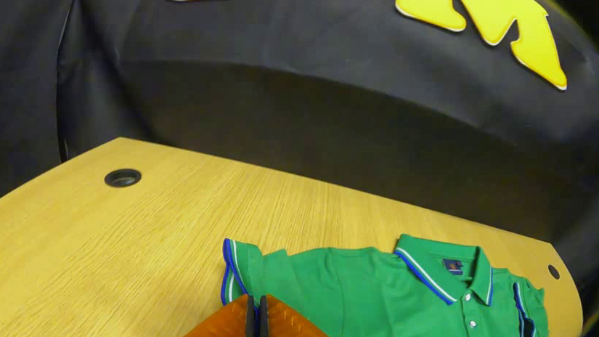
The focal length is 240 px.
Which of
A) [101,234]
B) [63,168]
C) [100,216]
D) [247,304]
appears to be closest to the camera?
[247,304]

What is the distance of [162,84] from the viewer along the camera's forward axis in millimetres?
315

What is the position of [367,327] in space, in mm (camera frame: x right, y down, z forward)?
(62, 136, 138)

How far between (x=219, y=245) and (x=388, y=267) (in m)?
0.172

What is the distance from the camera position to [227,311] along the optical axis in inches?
4.04

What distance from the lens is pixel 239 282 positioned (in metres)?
0.141

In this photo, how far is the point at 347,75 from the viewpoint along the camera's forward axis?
0.297 meters

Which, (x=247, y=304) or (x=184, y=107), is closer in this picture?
(x=247, y=304)

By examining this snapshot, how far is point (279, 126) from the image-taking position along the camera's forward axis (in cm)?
33.6

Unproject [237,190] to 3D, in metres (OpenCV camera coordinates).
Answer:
(-0.080, 0.032, 0.291)

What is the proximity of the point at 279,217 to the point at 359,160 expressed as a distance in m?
0.163

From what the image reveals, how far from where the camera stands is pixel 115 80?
0.311 m

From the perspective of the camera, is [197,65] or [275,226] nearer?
[275,226]

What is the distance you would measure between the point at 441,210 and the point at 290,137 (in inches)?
11.77

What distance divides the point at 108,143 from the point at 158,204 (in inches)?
10.30

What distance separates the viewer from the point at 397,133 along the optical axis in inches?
12.58

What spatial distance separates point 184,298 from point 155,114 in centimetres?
34.7

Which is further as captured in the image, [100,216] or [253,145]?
[253,145]

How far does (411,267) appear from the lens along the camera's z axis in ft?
0.683

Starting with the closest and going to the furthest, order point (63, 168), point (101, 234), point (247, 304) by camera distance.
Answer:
1. point (247, 304)
2. point (101, 234)
3. point (63, 168)

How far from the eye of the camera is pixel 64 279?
0.091m

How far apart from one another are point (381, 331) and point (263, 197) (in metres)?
0.221

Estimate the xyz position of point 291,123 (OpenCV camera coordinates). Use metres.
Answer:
(-0.010, -0.074, 0.332)
